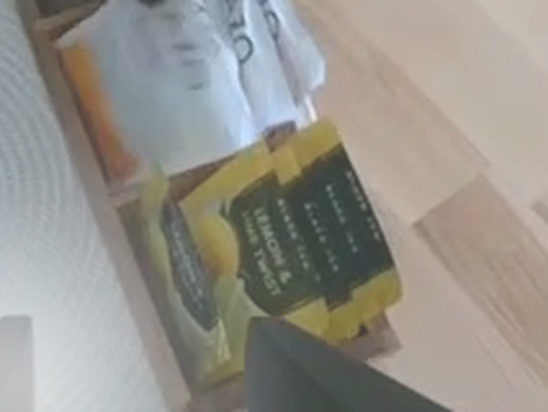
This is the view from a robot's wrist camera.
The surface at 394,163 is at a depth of thirty-seven centimetres.
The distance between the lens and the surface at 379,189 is thirty-six centimetres.
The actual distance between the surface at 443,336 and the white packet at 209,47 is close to fifteen centimetres.
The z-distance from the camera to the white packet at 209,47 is twenty-eight centimetres.
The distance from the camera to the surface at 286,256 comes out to twenty-eight centimetres.
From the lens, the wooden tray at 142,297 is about thirty-one centimetres away.
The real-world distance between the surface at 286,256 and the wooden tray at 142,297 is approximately six centimetres.
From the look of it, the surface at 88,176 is thirty-two centimetres from the camera.
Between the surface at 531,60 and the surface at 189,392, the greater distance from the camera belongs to the surface at 531,60.
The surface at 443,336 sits thirty-five centimetres from the camera.
